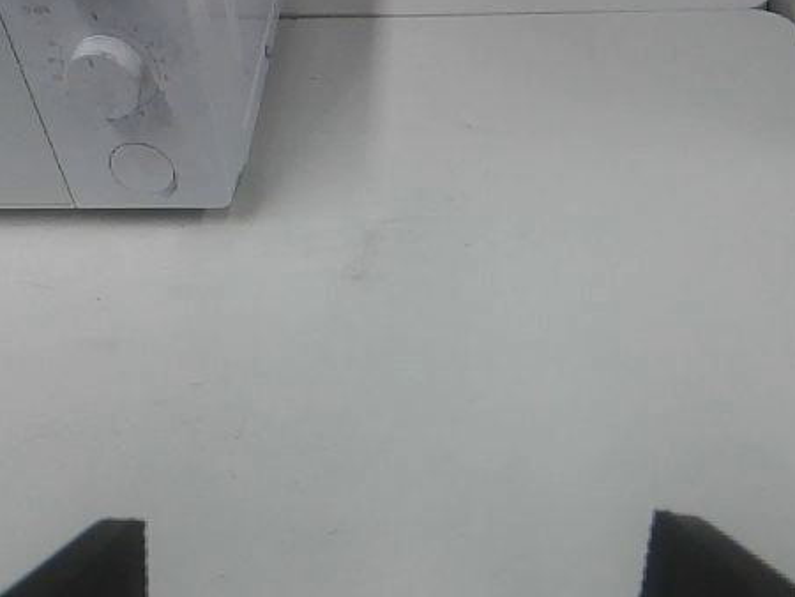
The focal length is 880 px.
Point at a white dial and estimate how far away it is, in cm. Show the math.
Pixel: (108, 80)
Edges: (71, 57), (148, 96)
Size in the image = √((148 - 71)² + (96 - 57)²) = 86 px
Real size ≈ 4.1 cm
Distance from the camera = focal length × real size / size in the image = 880 × 4.1 / 86 = 42.0 cm
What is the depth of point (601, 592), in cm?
38.0
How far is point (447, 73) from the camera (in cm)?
64.1
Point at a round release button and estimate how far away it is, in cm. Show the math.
Pixel: (140, 168)
Edges: (112, 169), (174, 169)
Size in the image = 174 - 112 = 62 px
Real size ≈ 3.5 cm
Distance from the camera = focal length × real size / size in the image = 880 × 3.5 / 62 = 49.7 cm
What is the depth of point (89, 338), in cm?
48.2
